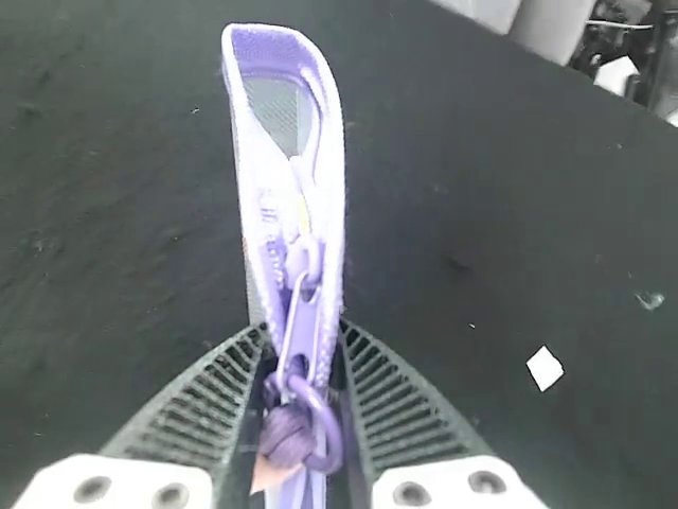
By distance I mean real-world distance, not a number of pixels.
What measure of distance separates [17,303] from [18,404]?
65 mm

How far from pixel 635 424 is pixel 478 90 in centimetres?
28.5

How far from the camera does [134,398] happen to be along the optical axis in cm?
30.9

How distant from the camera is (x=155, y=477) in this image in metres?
0.075

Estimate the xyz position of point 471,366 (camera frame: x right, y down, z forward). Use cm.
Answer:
(9.8, 8.2, 34.0)

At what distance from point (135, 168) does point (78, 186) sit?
0.041 m

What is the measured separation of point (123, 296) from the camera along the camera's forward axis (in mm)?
328

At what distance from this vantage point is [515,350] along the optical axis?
347 millimetres

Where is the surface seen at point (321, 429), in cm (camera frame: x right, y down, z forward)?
(-0.3, 4.2, 11.3)

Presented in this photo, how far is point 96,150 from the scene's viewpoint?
1.179 feet

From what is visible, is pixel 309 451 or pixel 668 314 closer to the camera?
pixel 309 451

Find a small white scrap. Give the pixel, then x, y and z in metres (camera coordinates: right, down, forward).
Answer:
(545,369), at (0.151, 0.085, 0.346)

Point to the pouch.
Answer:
[285, 158]

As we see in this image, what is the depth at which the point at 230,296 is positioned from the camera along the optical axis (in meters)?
0.336

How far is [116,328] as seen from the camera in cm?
32.1

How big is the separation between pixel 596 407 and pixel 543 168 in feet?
0.616

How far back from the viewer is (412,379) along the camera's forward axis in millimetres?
105

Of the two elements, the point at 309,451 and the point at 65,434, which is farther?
the point at 65,434
